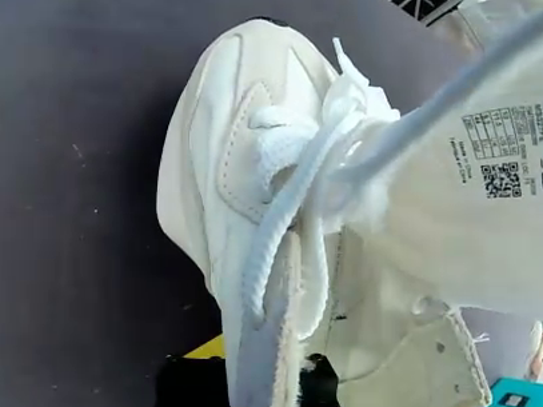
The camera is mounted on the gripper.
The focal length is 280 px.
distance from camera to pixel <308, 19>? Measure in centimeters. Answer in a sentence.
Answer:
Along the camera's viewing axis, pixel <308, 19> is 25 centimeters out.
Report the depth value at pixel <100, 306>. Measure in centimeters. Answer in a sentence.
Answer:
The distance between the lens and pixel <100, 306> is 14 centimeters.
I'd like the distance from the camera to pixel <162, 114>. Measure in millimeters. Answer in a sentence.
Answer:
Pixel <162, 114> sits 174 millimeters from the camera.
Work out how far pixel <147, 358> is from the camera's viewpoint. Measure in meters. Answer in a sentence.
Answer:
Pixel <147, 358> appears at a camera distance of 0.14 meters.
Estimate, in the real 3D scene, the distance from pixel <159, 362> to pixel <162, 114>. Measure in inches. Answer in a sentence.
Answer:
The actual distance between pixel <159, 362> and pixel <162, 114> is close to 6 inches.
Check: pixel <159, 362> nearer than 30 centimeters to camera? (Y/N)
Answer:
Y
